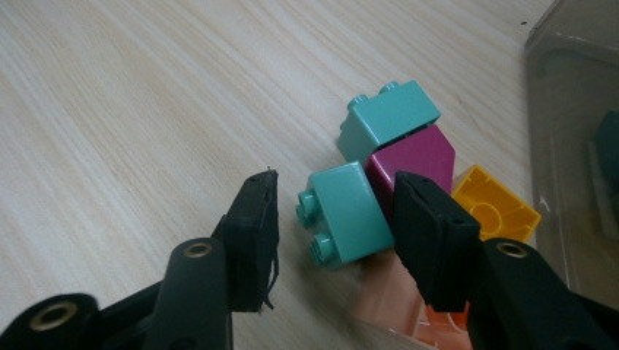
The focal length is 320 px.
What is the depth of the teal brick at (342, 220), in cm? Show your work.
Real span ≈ 3.1 cm
Edges: (323, 171), (357, 258)
Apparent span = √((357 - 323)² + (258 - 171)²) = 93 px
Distance from the camera = focal length × real span / apparent span = 320 × 3.1 / 93 = 10.7 cm
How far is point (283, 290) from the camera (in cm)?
12.3
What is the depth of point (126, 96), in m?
0.15
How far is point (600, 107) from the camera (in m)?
0.17
